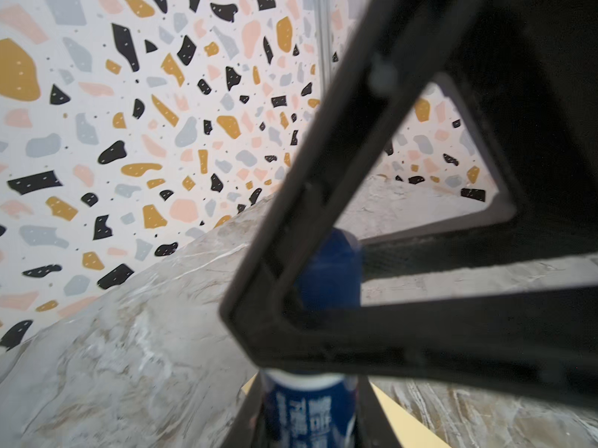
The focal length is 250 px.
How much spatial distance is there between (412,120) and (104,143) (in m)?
0.666

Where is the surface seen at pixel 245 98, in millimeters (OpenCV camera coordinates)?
(-122, -273, 608)

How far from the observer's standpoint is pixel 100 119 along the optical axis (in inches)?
17.47

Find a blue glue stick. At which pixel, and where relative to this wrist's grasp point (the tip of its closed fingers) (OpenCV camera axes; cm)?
(311, 400), offset (-0.3, -1.8, -3.7)

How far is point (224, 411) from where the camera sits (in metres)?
0.294

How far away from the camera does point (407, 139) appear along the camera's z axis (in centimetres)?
67.8

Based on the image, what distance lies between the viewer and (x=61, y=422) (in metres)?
0.317

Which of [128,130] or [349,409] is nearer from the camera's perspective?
[349,409]

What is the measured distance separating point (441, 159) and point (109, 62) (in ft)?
2.314

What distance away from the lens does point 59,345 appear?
16.15 inches

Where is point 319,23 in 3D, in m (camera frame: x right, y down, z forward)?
(0.056, -0.488, 0.678)

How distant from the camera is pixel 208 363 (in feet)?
1.133

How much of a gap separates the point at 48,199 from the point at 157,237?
6.86 inches

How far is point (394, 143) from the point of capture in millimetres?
707

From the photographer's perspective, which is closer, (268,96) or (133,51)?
(133,51)

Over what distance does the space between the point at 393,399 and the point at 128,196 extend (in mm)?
540

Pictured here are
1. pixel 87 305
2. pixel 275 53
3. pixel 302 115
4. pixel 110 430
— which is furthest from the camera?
pixel 302 115

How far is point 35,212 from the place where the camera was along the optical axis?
1.369 feet
